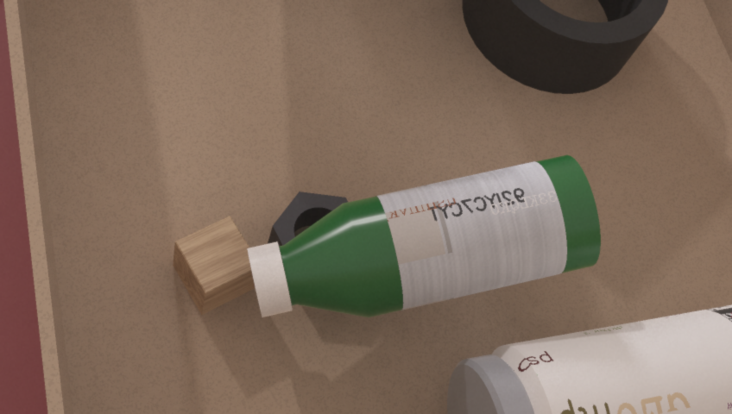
1. Between the bottle at (435, 242) and the point at (644, 97), what's closest to the camera? Use a full sentence.
In the depth comparison of the bottle at (435, 242) and the point at (644, 97), the closer one is the bottle at (435, 242).
2. Between the cube at (214, 265) and the point at (488, 75), what's closest to the camera? Use a full sentence.
In the depth comparison of the cube at (214, 265) and the point at (488, 75), the closer one is the cube at (214, 265).
3. What's the camera's distance to the point at (568, 285) in centimetres? Use a full sentence.
Seen from the camera, the point at (568, 285) lies at a depth of 49.4 cm.
4. In the actual world, the cube at (214, 265) is how far from the bottle at (435, 242) in centimetres? Use a full sentence.
Between the cube at (214, 265) and the bottle at (435, 242), the distance is 9.9 cm.
5. Estimate depth: the point at (369, 159). Give it in centimetres. Use a full sentence.
The point at (369, 159) has a depth from the camera of 50.3 cm.
